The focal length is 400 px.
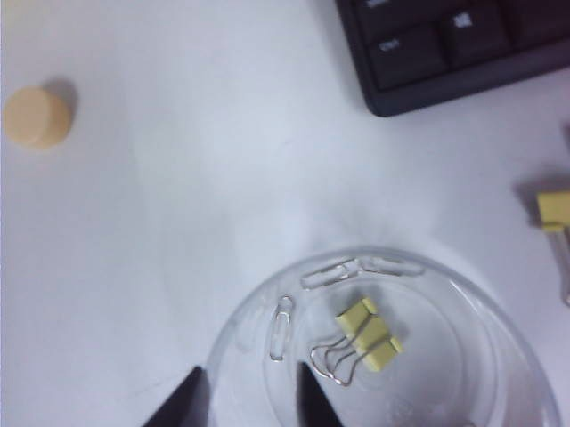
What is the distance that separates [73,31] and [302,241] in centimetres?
17.5

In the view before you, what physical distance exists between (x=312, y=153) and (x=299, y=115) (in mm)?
20

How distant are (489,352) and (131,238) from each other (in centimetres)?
17.2

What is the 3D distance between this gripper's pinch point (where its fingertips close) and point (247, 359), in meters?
0.097

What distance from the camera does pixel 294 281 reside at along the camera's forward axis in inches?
7.27

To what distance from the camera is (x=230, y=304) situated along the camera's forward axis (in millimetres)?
191

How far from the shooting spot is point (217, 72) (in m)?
0.203

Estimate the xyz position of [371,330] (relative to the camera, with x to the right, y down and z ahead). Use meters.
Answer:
(0.033, 0.048, 0.169)

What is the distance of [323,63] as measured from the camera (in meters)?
0.191

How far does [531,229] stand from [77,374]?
0.223 metres

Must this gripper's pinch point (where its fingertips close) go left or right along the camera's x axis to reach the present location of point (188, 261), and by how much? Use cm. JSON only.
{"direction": "left", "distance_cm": 4.2}

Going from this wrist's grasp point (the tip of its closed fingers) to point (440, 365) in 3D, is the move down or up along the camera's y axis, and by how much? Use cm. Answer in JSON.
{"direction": "down", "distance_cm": 2.4}

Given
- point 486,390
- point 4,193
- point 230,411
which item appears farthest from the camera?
point 4,193

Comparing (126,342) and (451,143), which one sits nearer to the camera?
(451,143)

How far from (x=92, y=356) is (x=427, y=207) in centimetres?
17.9

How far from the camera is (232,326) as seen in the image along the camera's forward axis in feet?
0.623

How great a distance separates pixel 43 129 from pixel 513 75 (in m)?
0.222

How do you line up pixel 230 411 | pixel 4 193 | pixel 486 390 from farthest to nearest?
pixel 4 193
pixel 230 411
pixel 486 390

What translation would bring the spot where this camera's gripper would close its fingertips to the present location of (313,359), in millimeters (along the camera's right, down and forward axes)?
(18, 27, 85)

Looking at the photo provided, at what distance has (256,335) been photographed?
0.187 metres

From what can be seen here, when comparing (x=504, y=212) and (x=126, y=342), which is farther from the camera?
(x=126, y=342)

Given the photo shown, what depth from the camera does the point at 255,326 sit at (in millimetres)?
187

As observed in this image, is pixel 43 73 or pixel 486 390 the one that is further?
pixel 43 73

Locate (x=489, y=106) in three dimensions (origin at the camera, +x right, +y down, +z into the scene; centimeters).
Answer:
(8.3, -4.6, 17.2)

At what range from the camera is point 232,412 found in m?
0.186

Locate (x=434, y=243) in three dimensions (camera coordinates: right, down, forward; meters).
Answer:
(0.060, 0.012, 0.173)

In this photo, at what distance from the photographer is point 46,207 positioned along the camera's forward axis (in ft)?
0.719
